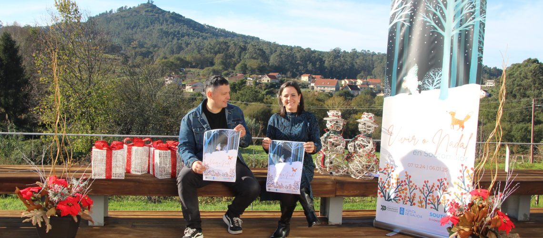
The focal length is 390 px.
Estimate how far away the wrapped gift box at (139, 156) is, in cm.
305.3
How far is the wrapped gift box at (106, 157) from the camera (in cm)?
285.5
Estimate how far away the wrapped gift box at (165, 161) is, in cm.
296.3
